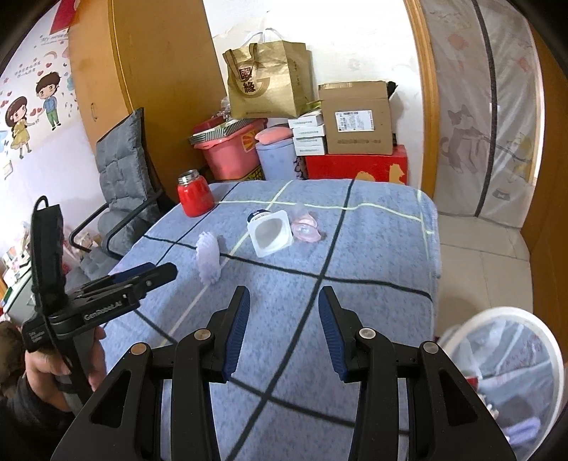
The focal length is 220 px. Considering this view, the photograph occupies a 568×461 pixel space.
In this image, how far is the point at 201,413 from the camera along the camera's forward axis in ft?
0.138

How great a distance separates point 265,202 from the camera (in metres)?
0.470

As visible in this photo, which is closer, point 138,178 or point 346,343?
point 346,343

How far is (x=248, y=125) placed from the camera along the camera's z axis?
854 millimetres

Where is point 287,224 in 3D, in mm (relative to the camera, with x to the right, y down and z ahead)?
(8, -21, 334)

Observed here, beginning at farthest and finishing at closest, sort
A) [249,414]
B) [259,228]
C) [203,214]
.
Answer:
[203,214] > [259,228] > [249,414]

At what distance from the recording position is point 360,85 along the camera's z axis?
55.0 cm

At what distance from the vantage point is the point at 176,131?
77.3 cm

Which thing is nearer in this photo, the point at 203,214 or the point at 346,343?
the point at 346,343

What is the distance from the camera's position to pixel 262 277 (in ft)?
0.994

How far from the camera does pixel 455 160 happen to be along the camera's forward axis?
846mm

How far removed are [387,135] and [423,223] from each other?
461mm

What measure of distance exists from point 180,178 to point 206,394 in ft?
1.670

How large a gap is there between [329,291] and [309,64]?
0.929 metres

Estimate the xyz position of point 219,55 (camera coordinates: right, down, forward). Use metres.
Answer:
(-0.331, -0.966, 0.812)

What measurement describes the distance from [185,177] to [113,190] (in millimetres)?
480

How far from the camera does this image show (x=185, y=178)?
470 millimetres
